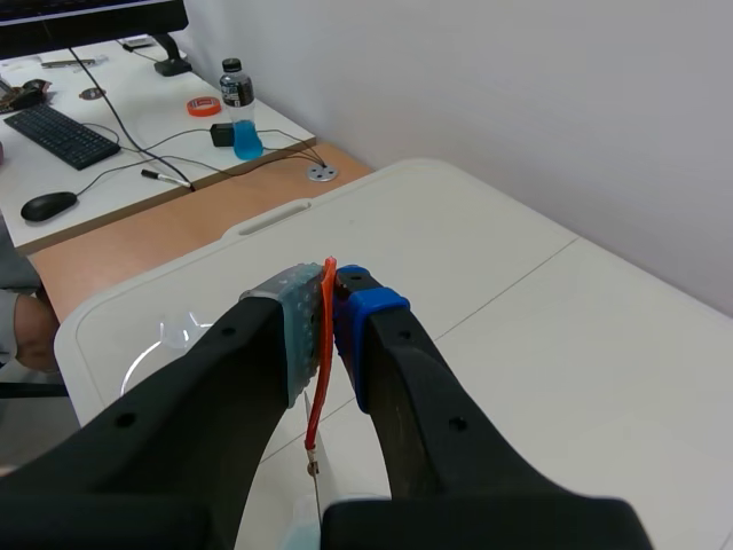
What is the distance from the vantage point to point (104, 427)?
6.2 cm

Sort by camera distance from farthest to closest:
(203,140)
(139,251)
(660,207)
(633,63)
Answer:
1. (203,140)
2. (139,251)
3. (660,207)
4. (633,63)

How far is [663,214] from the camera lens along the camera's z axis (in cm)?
58.4

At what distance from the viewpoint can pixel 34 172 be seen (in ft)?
3.353

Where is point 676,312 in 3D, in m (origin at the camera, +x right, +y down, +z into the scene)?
(0.323, 0.043, 0.473)

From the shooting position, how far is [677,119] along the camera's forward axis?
1.712 feet

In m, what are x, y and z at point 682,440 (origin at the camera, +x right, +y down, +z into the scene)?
(0.262, 0.143, 0.375)

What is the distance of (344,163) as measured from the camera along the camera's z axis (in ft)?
3.534

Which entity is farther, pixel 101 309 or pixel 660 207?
pixel 660 207

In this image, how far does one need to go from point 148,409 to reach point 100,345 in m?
0.431

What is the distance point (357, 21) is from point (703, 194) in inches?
26.08

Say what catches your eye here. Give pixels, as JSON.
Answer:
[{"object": "orange handle", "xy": [329, 343]}]

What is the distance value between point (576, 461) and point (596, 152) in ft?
1.422

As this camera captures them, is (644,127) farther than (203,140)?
No

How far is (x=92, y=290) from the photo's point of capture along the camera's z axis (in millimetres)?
771

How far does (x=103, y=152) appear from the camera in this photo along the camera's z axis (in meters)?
1.064

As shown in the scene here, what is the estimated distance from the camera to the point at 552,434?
0.378 metres

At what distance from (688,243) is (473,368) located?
14.66 inches
